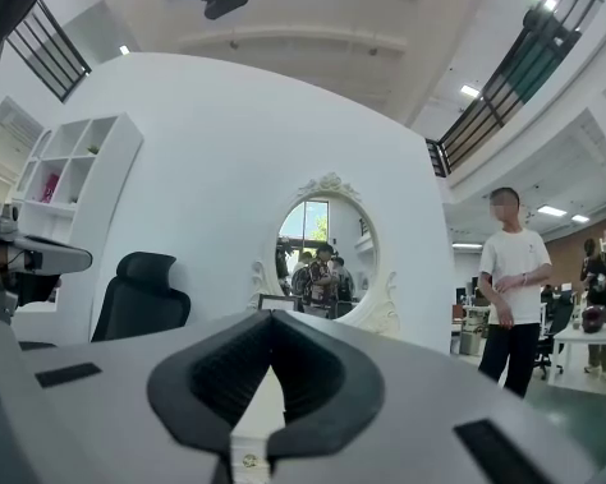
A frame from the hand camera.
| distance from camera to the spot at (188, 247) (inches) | 32.4 |
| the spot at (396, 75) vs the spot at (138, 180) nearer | spot at (138, 180) |
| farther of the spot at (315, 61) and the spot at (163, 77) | spot at (315, 61) |
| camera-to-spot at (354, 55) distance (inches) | 118.8 |
